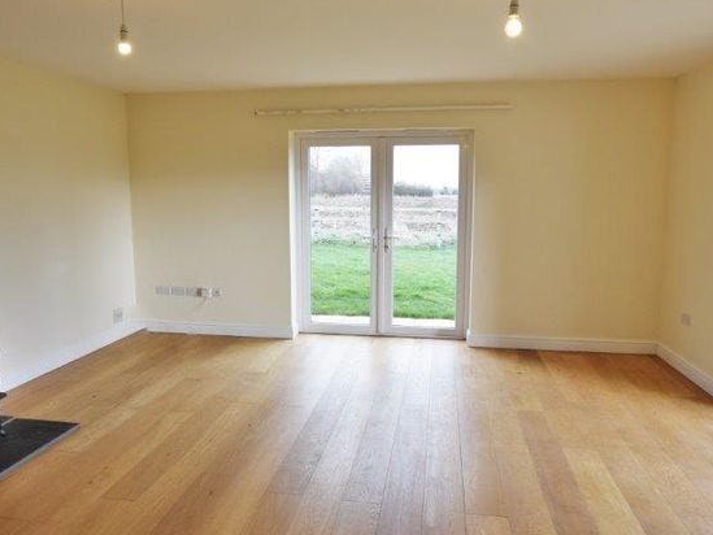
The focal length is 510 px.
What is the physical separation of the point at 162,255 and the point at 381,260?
220 centimetres

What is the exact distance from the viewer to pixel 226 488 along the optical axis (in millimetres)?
2494

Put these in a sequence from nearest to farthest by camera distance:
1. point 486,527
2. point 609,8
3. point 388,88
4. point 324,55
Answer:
point 486,527 → point 609,8 → point 324,55 → point 388,88

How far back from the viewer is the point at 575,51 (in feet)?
11.5

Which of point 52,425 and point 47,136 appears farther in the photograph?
point 47,136

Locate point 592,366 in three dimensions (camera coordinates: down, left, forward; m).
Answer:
(0.82, -1.95, 4.29)

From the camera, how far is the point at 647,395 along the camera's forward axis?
368cm

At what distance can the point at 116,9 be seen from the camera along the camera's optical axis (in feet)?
8.83

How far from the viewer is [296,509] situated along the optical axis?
2.34 m

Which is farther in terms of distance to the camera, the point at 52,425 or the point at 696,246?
the point at 696,246

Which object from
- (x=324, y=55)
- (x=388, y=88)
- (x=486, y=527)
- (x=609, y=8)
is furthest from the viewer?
(x=388, y=88)

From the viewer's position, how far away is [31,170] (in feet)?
12.7

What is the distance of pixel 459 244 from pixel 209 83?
270 cm

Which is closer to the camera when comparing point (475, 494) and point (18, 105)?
point (475, 494)

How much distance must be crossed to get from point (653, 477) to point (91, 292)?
4423mm

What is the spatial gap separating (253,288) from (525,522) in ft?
11.3

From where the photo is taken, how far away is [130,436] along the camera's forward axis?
3.01 meters

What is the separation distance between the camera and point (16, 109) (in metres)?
3.74

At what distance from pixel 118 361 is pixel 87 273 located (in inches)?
33.4

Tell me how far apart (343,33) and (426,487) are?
2587 mm

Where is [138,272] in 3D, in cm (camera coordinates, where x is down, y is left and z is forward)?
(4, 223, 523)

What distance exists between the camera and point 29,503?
7.76ft

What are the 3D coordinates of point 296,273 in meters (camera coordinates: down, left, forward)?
(0.05, 0.60, 5.15)
